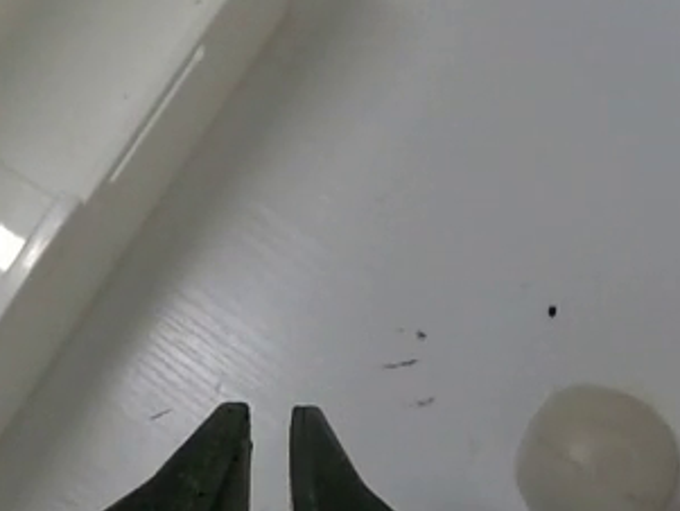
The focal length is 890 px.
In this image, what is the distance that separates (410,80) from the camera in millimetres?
311

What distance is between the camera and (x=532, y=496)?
272mm

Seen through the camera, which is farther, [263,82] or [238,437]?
[263,82]

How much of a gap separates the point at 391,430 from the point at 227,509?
0.17 m

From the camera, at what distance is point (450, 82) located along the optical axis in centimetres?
31.0

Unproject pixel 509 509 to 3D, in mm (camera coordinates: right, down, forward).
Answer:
(53, 80, 277)

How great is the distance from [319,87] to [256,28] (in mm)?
30

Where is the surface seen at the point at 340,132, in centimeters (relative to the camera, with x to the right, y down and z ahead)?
(0.0, -4.2, 30.9)

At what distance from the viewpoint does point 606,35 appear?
311 millimetres

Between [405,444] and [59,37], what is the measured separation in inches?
7.39

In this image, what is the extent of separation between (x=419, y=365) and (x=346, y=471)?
183 mm

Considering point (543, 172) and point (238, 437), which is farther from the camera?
point (543, 172)

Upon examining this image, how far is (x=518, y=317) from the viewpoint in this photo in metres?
0.29

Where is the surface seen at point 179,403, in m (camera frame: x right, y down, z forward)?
(-0.053, 0.049, 0.290)

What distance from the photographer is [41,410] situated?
0.29 metres

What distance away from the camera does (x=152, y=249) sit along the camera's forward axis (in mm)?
303

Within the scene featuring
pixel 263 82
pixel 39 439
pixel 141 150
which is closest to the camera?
pixel 141 150

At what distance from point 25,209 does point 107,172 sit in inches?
2.65

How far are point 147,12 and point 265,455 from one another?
0.531 feet

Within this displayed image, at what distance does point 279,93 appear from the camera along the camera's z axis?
31.3cm

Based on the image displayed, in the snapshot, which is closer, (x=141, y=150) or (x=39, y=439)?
(x=141, y=150)

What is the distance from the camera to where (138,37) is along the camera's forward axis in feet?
1.04

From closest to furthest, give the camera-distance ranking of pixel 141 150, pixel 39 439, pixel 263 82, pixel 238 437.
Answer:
pixel 238 437, pixel 141 150, pixel 39 439, pixel 263 82
